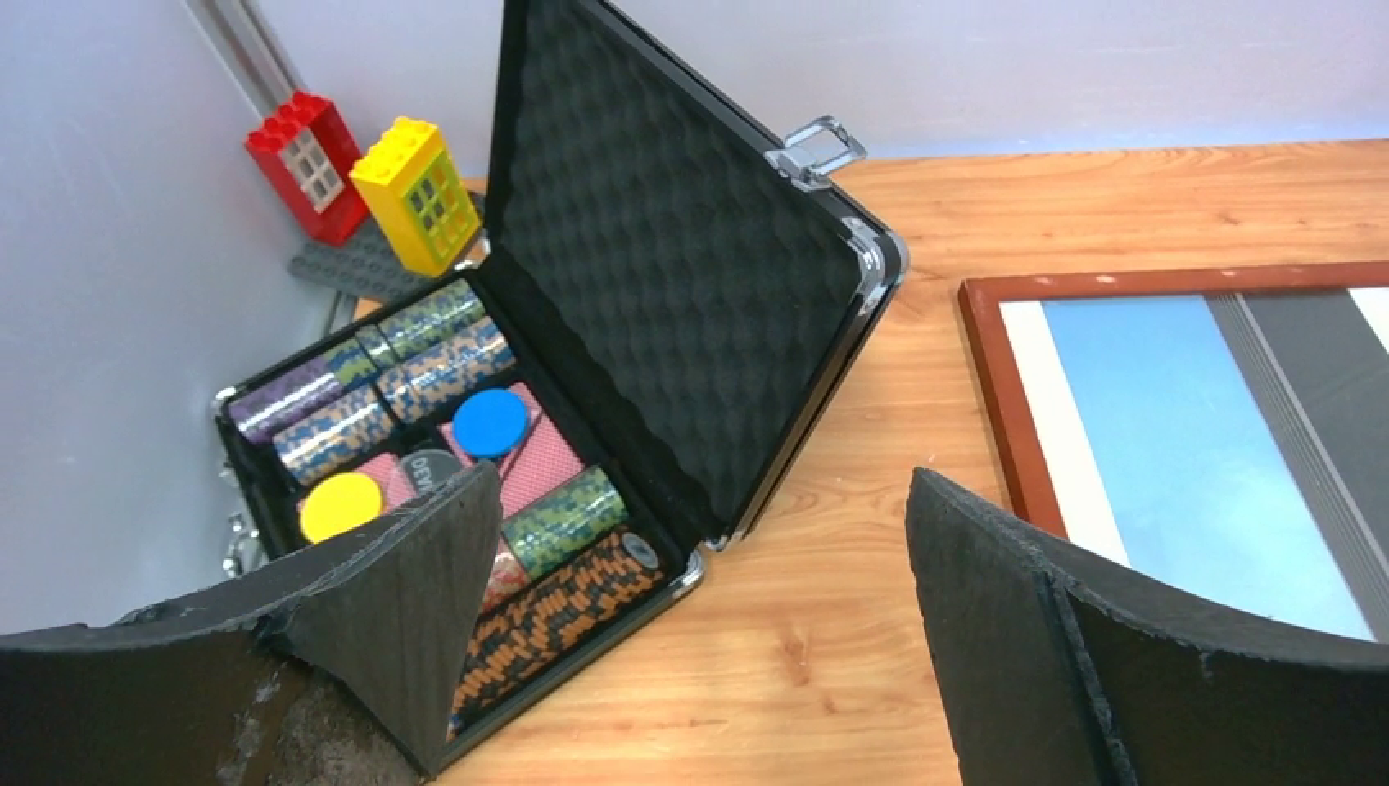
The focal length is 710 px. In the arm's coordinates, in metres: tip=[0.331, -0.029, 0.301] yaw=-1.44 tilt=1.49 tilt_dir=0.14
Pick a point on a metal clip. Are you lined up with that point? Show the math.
Metal clip: at (793, 159)
Where the gripper would land, going straight down: (731, 727)
Gap right in the picture ≈ 0.032 m
Gap up in the picture ≈ 0.169 m
Picture right, in the arm's axes = (cos(yaw), sin(yaw)) = (cos(-1.44), sin(-1.44)) = (0.130, -0.991)
Picture up, in the arm's axes = (-sin(yaw), cos(yaw)) = (0.991, 0.130)
Move = gap right × picture right + gap up × picture up = 0.032 × (0.130, -0.991) + 0.169 × (0.991, 0.130) = (0.172, -0.010) m
New position = tip + move = (0.331, -0.029) + (0.172, -0.010) = (0.503, -0.039) m
Distance to move = √(0.172² + (-0.010)²) = 0.172 m
Lined up (within 0.02 m)? 0.172 ≥ 0.02, so no
